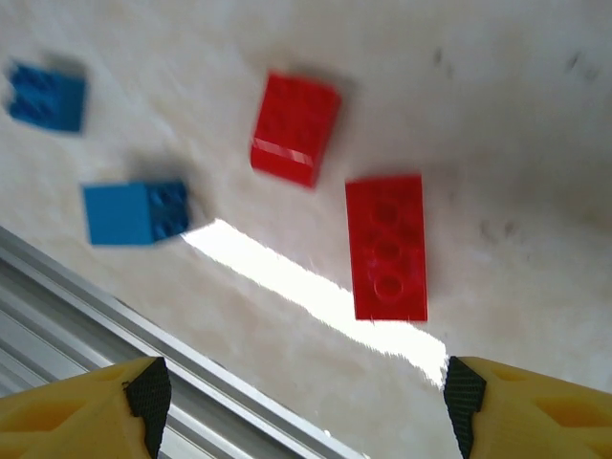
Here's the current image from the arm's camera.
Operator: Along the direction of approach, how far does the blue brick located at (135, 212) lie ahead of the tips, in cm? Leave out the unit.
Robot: 9.9
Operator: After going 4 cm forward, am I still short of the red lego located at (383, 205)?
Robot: yep
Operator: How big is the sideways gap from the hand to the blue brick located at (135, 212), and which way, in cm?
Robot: left: 8.3
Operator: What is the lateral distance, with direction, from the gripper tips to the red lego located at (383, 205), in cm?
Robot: right: 3.3
